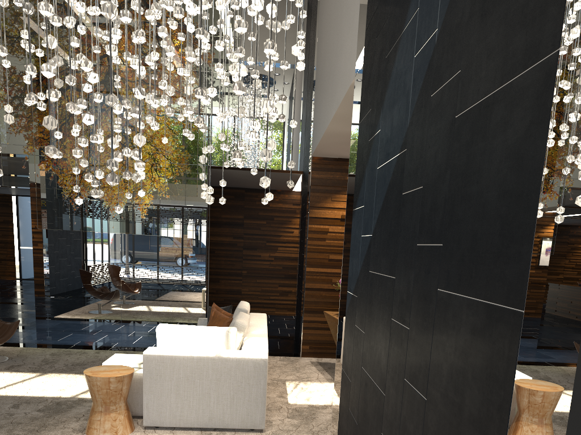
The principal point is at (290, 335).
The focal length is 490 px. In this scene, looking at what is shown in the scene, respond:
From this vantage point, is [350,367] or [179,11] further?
[350,367]

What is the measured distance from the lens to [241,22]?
1586 millimetres

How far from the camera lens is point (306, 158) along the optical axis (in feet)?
24.2

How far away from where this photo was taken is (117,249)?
26.3 ft

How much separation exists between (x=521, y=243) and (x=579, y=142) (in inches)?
10.0

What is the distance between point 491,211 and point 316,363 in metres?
5.51

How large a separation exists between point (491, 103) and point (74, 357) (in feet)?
20.4

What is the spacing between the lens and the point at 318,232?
680cm

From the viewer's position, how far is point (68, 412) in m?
4.45

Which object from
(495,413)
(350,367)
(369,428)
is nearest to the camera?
(495,413)

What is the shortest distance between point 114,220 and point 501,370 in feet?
22.4

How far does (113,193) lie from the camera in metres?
6.99

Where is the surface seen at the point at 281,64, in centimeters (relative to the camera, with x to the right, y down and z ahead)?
(-4, -128, 231)

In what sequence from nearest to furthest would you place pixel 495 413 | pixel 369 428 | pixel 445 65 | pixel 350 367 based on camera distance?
pixel 495 413 → pixel 445 65 → pixel 369 428 → pixel 350 367

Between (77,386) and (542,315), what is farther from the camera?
(77,386)

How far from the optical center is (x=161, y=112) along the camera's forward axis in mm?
6825

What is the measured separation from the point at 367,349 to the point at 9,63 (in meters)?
2.11

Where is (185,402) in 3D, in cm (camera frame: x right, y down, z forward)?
(-88, 57, 409)

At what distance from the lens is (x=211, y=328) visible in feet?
14.0

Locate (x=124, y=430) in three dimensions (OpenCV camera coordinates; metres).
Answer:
(-1.35, 0.78, 3.98)

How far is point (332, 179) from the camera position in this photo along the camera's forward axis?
21.9 feet

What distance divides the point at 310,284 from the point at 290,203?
454 centimetres
